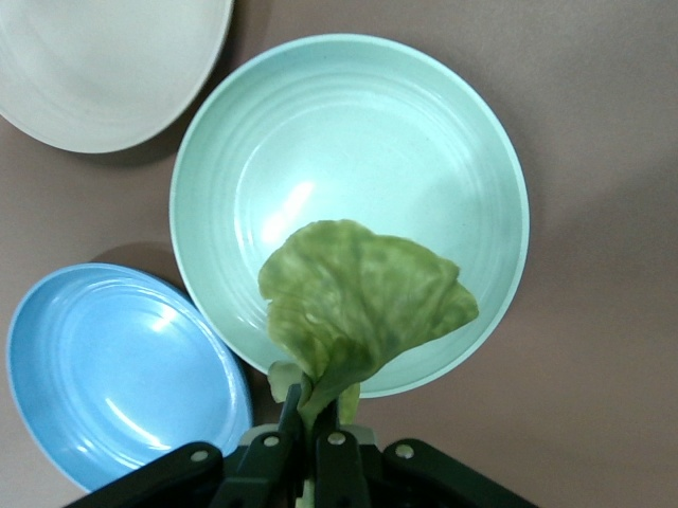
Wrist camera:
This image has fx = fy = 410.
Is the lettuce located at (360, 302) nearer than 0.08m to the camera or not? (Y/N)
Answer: N
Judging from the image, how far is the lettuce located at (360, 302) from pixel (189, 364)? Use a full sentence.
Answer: The real-world distance between the lettuce located at (360, 302) and pixel (189, 364) is approximately 0.20m.
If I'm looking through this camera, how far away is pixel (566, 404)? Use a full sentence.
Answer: Pixel (566, 404) appears at a camera distance of 0.24m.
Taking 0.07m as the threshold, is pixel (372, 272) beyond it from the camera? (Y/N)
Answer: Y
